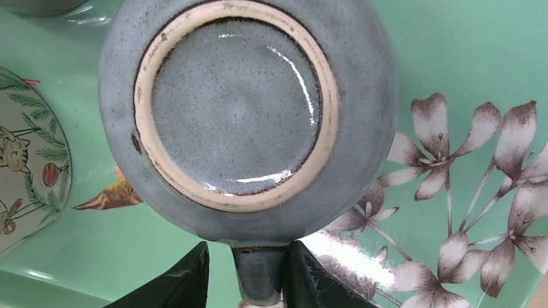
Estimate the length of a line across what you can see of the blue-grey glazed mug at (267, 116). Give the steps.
Actual span ≈ 8.6 cm
Edge pixels: (124, 1), (362, 192)
Span in the image = √((362 - 124)² + (192 - 1)²) = 305 px
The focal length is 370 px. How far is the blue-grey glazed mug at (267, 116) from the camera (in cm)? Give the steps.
Distance = focal length · actual span / span in the image = 370 · 8.6 / 305 = 10.4 cm
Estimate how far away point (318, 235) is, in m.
0.20
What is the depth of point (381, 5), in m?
0.16
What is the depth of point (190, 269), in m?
0.11
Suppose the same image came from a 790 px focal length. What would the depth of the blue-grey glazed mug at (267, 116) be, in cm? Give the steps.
Distance = focal length · actual span / span in the image = 790 · 8.6 / 305 = 22.3 cm
